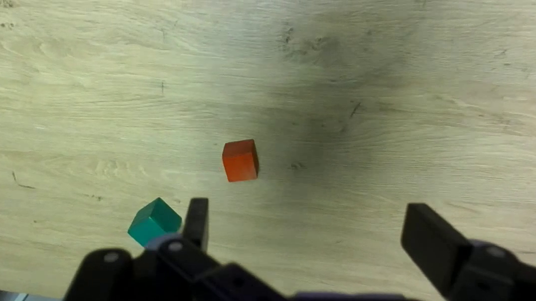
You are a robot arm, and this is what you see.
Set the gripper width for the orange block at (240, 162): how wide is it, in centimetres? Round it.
5 centimetres
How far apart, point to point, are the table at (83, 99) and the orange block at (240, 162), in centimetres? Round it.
22 centimetres
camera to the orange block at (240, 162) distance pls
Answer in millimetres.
472 millimetres
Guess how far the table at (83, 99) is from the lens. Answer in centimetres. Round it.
48 centimetres
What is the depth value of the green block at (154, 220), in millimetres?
532 millimetres
